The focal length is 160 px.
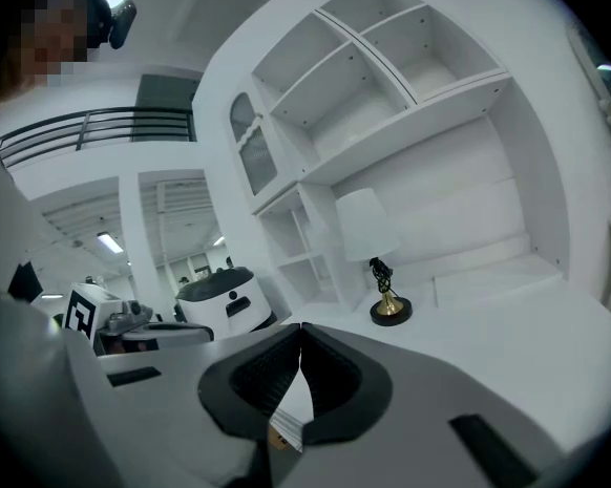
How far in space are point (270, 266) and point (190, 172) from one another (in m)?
1.61

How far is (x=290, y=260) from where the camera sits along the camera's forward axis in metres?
0.65

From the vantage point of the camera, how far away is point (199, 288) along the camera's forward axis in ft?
2.66

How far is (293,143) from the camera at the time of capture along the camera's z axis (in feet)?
1.82

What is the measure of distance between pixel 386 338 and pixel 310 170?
1.754 ft

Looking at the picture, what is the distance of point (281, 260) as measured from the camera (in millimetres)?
694

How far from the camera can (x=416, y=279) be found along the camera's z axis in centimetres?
54.5

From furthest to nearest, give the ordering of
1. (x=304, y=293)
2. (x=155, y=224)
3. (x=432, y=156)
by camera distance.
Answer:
(x=155, y=224) > (x=304, y=293) > (x=432, y=156)

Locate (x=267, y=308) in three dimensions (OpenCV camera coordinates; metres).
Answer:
(-0.267, 0.450, 1.053)

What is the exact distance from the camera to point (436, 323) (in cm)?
31.7

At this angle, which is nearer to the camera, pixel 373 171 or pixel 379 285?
pixel 379 285

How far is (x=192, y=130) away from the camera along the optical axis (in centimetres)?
165.6

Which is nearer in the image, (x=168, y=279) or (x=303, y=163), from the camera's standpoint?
(x=303, y=163)

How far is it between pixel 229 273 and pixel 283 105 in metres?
0.92

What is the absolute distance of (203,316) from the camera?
2.479 feet

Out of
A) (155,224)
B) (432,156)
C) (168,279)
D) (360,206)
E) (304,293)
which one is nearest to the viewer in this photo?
(360,206)

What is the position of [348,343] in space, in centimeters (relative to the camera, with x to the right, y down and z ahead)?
(2.4, 5.6, 7.9)

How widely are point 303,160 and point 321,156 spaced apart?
15.4 centimetres

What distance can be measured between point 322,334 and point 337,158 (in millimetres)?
462

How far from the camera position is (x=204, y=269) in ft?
16.90

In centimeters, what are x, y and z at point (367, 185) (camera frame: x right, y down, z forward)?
(25.5, -23.9, 60.2)

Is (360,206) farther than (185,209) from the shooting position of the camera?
No

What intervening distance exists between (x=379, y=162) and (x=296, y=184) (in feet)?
1.12
